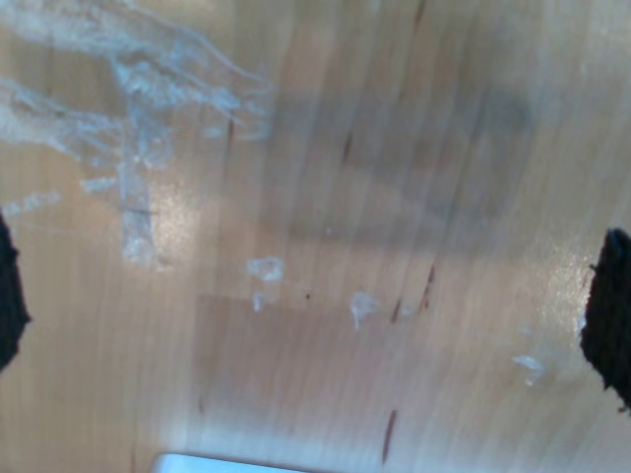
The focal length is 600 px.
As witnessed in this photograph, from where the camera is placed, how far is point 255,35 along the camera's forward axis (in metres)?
0.093

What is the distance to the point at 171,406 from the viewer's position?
13.1 cm

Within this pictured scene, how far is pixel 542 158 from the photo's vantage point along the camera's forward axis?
3.93 inches

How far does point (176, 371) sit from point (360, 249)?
1.90 inches

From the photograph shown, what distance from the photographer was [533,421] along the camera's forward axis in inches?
4.98

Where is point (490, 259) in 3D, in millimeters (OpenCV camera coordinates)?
(30, 5, 109)

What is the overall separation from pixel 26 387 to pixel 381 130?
9.4 cm

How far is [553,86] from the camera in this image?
0.310ft

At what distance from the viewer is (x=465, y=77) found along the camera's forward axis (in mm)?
94

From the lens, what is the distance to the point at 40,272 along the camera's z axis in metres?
0.116

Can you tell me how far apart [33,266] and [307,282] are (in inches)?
2.07

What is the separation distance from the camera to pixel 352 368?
0.403 ft

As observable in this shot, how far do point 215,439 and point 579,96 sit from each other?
101 mm

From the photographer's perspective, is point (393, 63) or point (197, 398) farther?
point (197, 398)

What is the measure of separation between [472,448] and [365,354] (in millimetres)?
34

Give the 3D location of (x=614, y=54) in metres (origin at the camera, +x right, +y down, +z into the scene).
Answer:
(0.044, -0.027, 0.092)

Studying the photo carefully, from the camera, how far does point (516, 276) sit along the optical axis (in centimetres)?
11.0

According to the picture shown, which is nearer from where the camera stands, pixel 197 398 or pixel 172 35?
pixel 172 35

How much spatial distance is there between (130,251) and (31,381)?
0.042 meters

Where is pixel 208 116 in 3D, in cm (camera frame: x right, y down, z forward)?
(-1.9, -2.0, 10.0)
